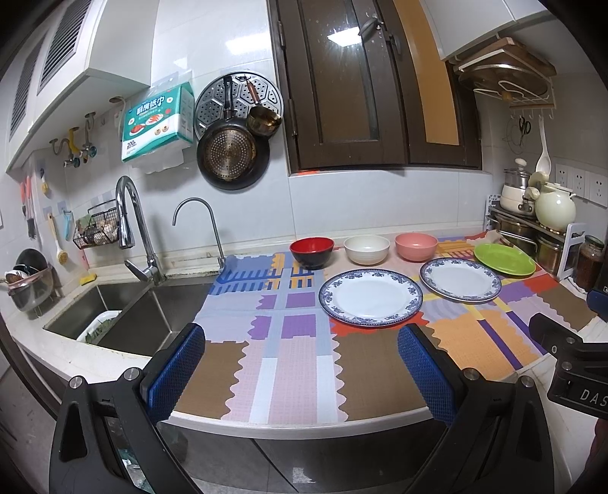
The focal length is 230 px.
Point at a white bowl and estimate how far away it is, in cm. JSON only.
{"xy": [370, 244], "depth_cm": 65.6}
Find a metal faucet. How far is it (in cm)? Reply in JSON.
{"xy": [152, 273], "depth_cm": 64.8}
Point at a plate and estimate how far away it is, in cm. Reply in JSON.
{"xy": [357, 297], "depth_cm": 46.8}
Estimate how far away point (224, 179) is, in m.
0.616
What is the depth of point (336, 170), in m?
0.672
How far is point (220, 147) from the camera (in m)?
0.577
